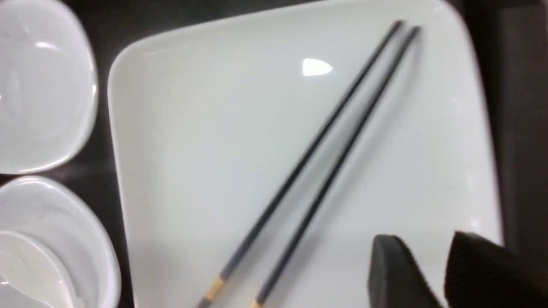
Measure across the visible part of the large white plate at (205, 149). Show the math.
True size ≈ 24.8 cm
Edges: (118, 184), (490, 141)
Size in the image = √((490 - 118)² + (184 - 141)²) = 374 px
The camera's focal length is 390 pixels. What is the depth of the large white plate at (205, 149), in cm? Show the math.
Depth = focal length · true size / size in the image = 390 · 24.8 / 374 = 25.9 cm
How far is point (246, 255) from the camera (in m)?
0.27
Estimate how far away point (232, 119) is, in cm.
26.9
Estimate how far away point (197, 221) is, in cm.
27.9
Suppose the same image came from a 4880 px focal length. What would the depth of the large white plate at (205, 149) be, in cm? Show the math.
Depth = focal length · true size / size in the image = 4880 · 24.8 / 374 = 323.6 cm
